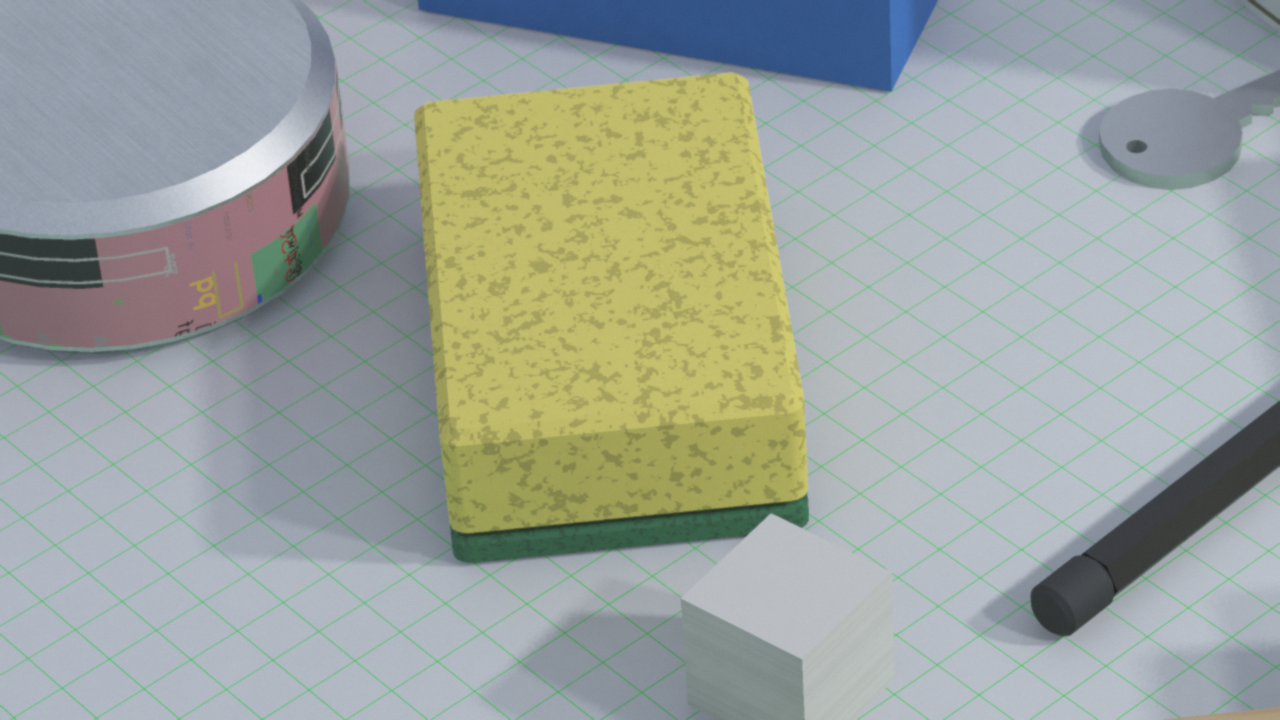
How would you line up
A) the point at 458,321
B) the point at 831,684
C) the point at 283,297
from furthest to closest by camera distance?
the point at 283,297, the point at 458,321, the point at 831,684

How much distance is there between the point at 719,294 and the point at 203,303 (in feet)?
0.322

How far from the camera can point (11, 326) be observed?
0.791 meters

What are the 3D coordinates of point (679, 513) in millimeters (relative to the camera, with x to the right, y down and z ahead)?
(7, 26, 748)

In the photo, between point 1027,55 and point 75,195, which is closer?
point 75,195

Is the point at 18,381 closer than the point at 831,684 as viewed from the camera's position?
No

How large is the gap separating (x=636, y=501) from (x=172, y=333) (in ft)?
0.329

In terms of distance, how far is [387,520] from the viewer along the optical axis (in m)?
0.759

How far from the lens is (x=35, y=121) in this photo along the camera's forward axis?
793 millimetres

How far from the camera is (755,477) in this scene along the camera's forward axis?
74.2 cm

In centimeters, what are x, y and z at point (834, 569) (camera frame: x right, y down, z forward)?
(3.1, 3.4, 70.9)

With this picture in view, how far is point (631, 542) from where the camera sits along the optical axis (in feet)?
2.457

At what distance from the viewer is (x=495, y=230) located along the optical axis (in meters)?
0.770

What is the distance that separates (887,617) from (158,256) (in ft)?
0.503

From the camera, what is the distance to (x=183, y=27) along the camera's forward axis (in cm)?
81.2

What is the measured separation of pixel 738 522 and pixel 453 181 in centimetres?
8.4

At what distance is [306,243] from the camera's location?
0.801 m
